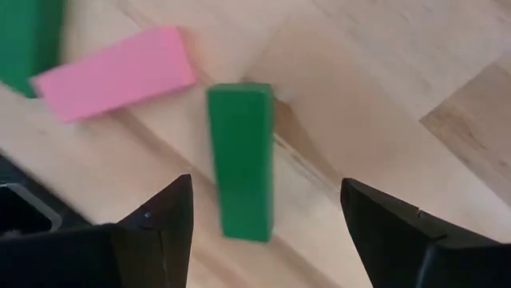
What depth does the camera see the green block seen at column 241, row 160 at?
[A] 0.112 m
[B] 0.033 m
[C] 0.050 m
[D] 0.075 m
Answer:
A
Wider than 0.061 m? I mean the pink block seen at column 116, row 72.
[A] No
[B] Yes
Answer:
A
